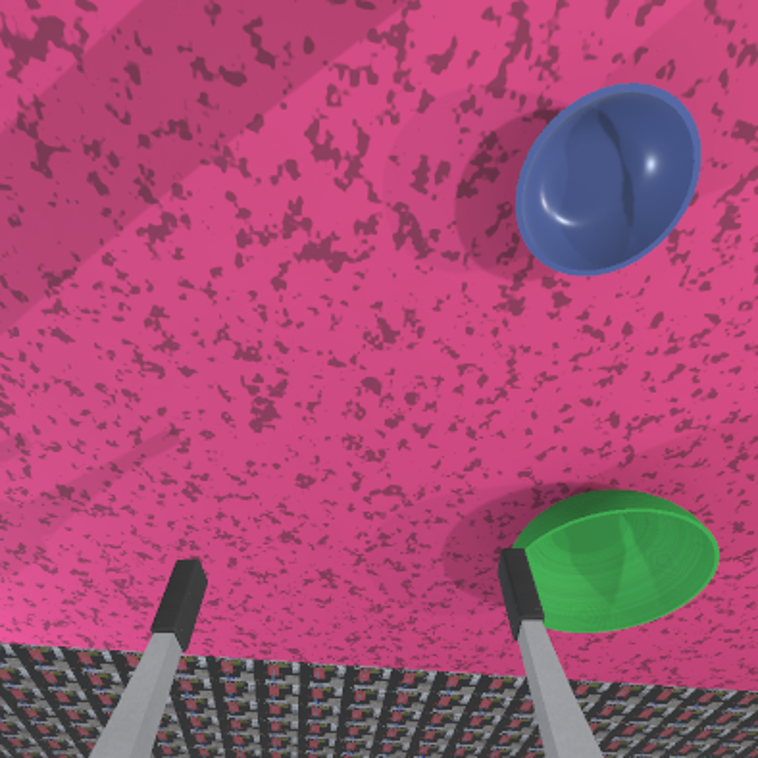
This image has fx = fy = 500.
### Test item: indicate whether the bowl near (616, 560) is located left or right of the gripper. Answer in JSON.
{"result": "right"}

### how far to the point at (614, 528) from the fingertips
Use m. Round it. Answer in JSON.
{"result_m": 0.33}

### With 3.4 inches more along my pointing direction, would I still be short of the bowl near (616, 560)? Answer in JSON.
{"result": true}

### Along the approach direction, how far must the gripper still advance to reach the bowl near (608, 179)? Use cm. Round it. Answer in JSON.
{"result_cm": 18}

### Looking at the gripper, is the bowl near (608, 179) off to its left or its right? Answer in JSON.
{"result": "right"}

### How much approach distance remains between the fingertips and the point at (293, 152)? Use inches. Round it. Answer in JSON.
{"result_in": 7}

